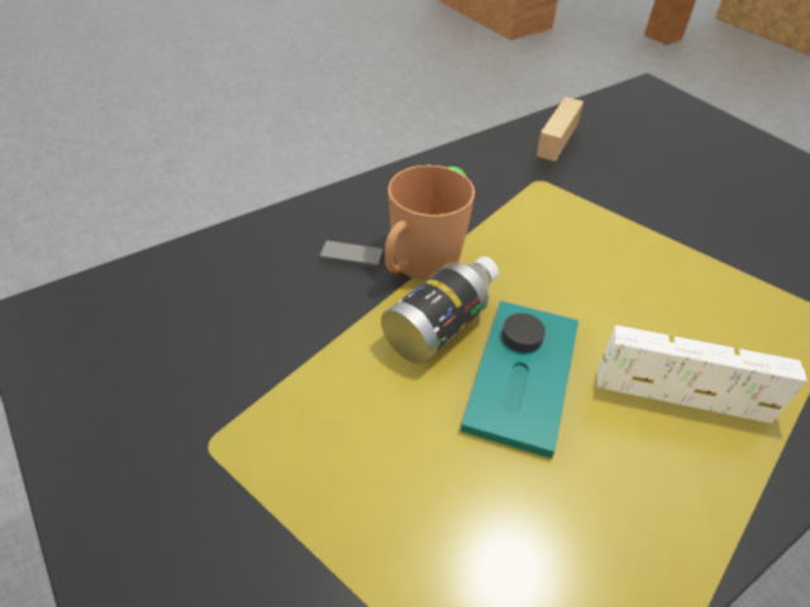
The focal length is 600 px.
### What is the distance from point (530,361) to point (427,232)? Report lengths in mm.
177

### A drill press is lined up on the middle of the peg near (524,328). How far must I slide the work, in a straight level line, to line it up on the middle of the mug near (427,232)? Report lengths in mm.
169

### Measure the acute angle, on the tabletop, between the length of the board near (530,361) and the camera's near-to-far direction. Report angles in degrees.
17

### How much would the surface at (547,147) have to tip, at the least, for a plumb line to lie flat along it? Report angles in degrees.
0

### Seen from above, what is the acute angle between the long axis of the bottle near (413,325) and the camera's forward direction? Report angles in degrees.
40

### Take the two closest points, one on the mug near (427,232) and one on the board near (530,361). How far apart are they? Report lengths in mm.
74

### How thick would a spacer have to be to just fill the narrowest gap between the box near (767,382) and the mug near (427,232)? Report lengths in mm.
197

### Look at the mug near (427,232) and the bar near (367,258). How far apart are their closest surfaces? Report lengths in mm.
14

